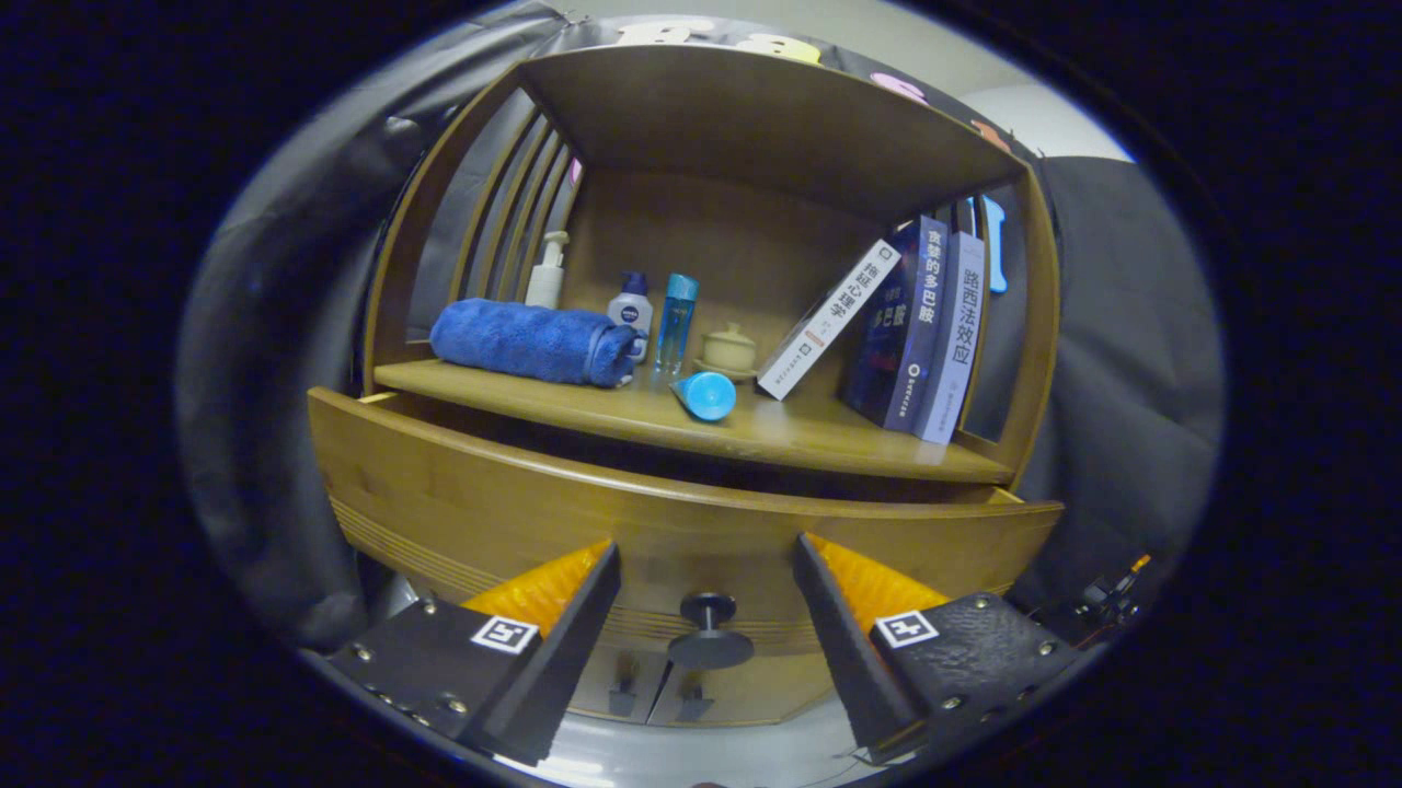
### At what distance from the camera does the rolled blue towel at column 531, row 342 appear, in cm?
About 24 cm

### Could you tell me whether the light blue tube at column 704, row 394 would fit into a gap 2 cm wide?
No

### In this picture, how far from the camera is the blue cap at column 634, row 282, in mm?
About 434 mm

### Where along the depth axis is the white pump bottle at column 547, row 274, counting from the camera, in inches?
About 16 in

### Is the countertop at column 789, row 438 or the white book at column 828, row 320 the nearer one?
The countertop

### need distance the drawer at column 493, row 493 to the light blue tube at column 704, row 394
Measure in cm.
About 13 cm

